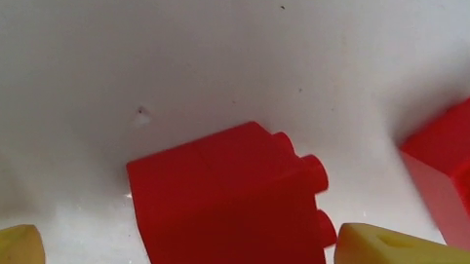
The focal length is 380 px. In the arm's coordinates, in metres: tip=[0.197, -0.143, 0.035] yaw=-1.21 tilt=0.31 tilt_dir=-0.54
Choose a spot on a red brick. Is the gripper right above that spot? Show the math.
Red brick: at (229, 229)
Where the gripper would land: (188, 244)
Offset right in the image: about 0.006 m
Offset up in the image: about 0.011 m
Image right, in the arm's axes = (cos(yaw), sin(yaw)) = (cos(-1.21), sin(-1.21)) = (0.353, -0.936)
Image up, in the arm's axes = (-sin(yaw), cos(yaw)) = (0.936, 0.353)
Move = offset right * image right + offset up * image up = 0.006 * (0.353, -0.936) + 0.011 * (0.936, 0.353) = (0.012, -0.002) m
Goal = tip + move = (0.197, -0.143) + (0.012, -0.002) = (0.209, -0.145) m
Length of the move = sqrt(0.012^2 + (-0.002)^2) = 0.012 m
Lined up (within 0.02 m)? 0.012 < 0.02, so yes
